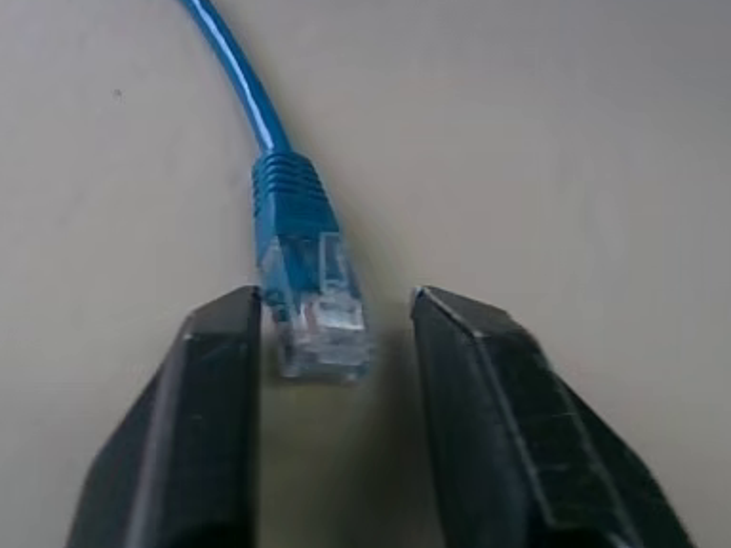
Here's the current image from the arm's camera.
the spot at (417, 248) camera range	11.7cm
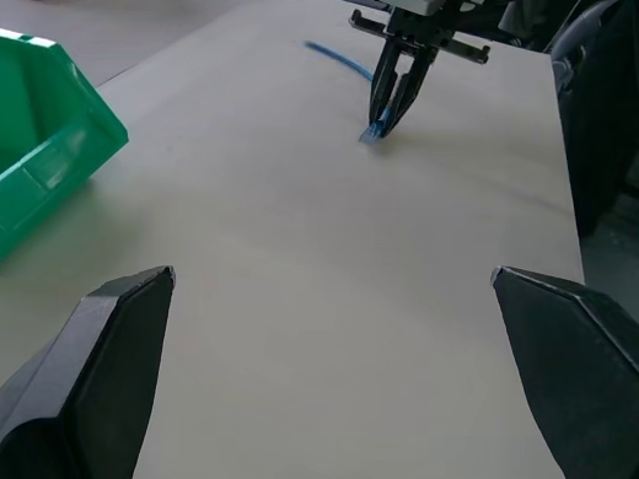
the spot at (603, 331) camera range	7.3cm
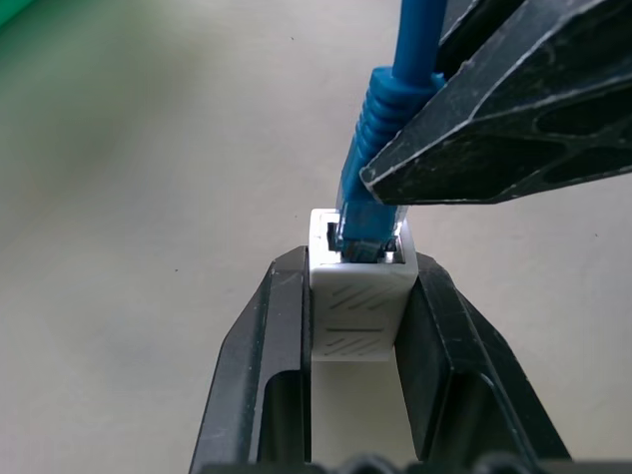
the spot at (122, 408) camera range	9.8cm
